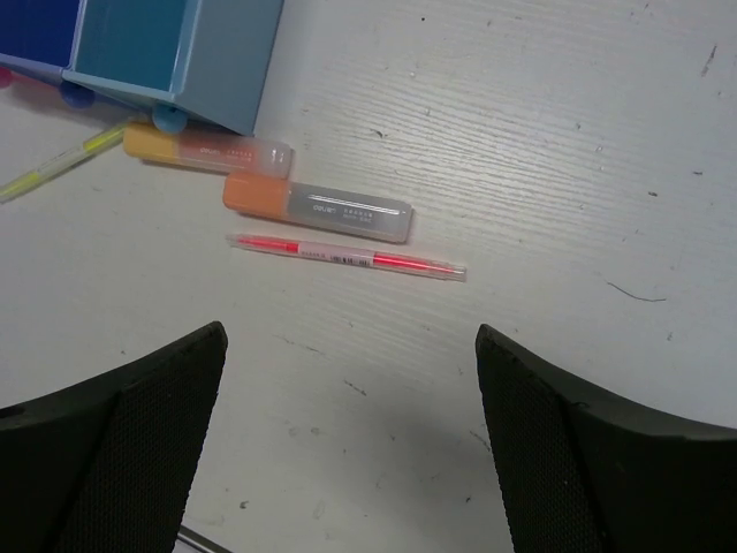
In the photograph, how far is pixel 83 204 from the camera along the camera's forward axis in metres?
0.33

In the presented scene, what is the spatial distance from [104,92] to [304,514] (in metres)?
0.28

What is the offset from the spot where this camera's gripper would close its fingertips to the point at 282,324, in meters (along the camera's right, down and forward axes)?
(-0.049, 0.010, 0.140)

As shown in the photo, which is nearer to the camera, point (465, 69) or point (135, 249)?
point (465, 69)

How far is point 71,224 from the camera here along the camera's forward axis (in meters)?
0.33

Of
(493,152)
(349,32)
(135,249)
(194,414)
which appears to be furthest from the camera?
(135,249)

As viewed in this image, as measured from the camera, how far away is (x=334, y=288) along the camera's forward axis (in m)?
0.28

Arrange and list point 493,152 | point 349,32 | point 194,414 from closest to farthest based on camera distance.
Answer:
point 194,414 → point 493,152 → point 349,32

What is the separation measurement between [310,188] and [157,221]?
0.12 meters

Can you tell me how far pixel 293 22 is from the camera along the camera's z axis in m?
0.28

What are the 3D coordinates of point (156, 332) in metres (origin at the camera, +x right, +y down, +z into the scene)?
(-0.150, 0.035, 0.317)

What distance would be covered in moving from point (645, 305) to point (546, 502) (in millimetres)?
179

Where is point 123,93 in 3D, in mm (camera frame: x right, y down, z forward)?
(-133, -103, 243)

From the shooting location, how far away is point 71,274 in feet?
1.10

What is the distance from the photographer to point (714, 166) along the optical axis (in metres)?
0.22

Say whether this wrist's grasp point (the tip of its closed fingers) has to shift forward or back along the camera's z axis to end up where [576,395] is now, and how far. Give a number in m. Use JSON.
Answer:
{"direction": "back", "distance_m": 0.060}

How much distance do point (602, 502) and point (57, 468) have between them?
85 mm

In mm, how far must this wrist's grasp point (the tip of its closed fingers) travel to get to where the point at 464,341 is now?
125

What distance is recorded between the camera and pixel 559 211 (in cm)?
24.1

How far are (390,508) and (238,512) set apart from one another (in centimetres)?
10.8

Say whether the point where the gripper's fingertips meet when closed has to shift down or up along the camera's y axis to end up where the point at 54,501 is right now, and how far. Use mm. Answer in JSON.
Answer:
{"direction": "down", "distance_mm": 17}

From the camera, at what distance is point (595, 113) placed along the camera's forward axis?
0.23m

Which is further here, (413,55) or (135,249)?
(135,249)

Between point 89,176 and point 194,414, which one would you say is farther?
point 89,176

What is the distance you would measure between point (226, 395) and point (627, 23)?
0.32 m

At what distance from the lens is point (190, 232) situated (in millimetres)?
306

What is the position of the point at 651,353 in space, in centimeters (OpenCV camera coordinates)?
(14.6, 3.6, 23.1)
